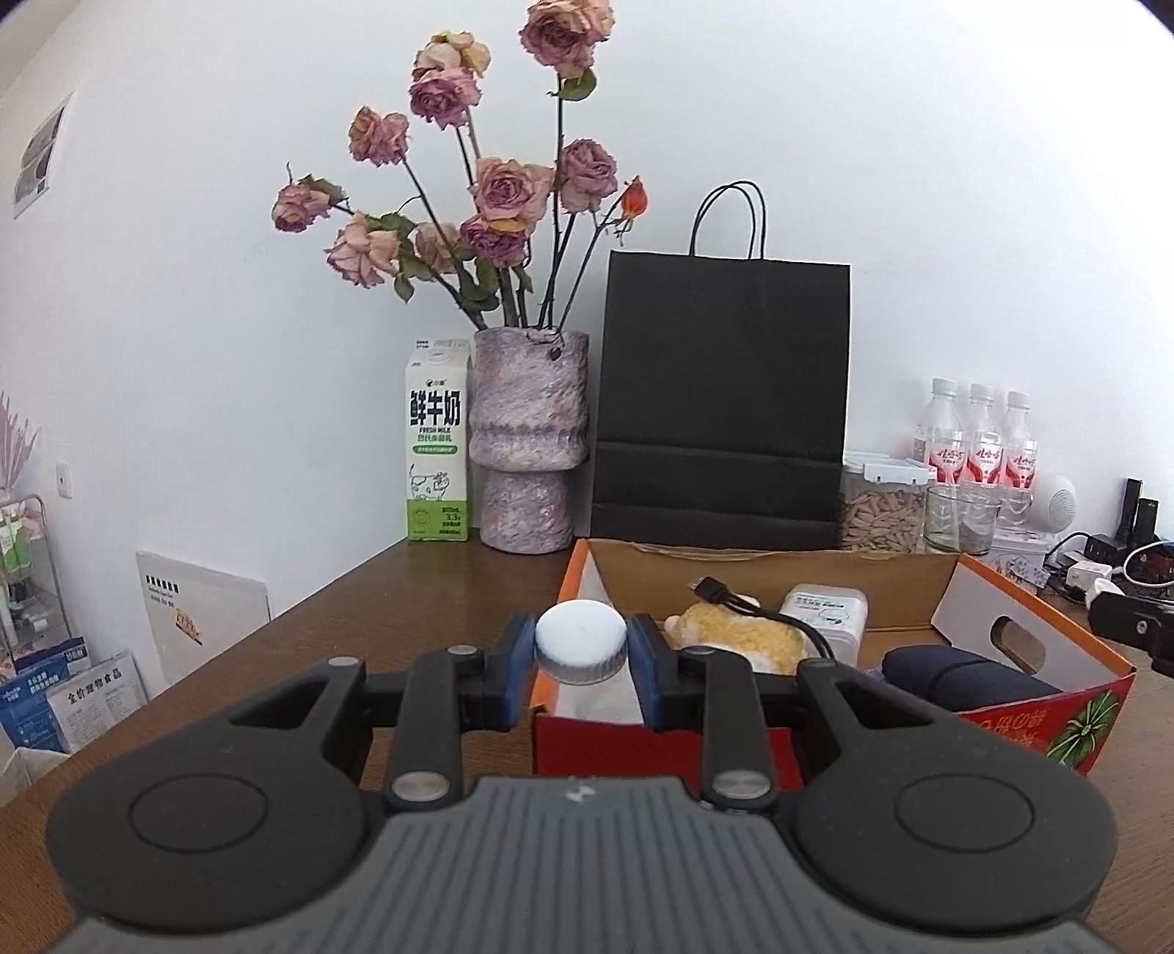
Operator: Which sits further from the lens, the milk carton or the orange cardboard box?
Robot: the milk carton
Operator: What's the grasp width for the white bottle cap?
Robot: 2.2 cm
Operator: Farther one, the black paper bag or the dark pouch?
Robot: the black paper bag
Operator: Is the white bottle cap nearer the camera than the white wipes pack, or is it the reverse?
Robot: the white bottle cap
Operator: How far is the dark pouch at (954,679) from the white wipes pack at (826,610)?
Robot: 11.2 cm
